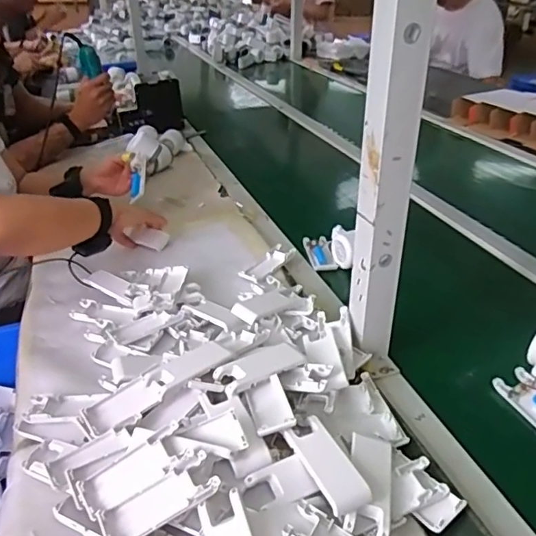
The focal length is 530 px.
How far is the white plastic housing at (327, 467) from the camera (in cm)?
48.7
